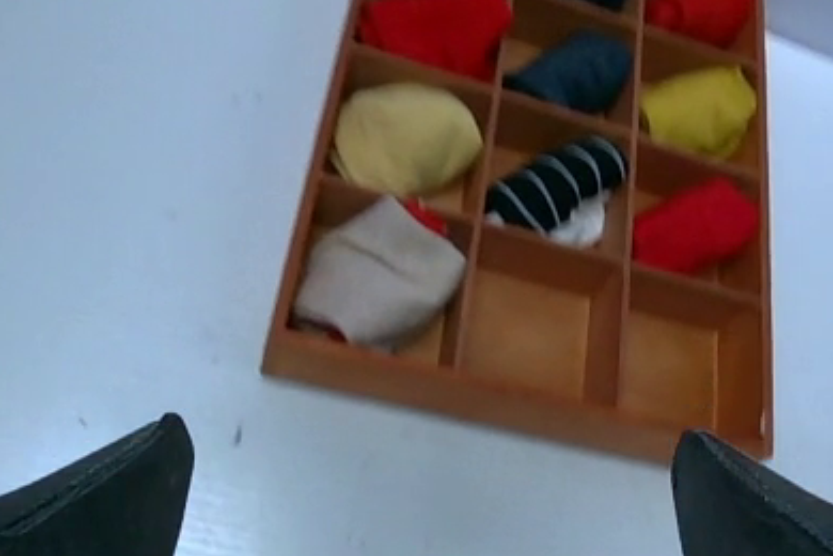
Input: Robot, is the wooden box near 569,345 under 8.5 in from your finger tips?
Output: no
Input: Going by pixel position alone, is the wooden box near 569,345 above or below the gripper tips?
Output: above
